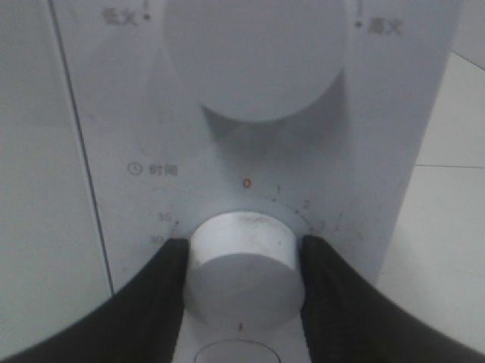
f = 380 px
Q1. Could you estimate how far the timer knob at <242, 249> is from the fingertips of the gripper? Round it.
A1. 2 centimetres

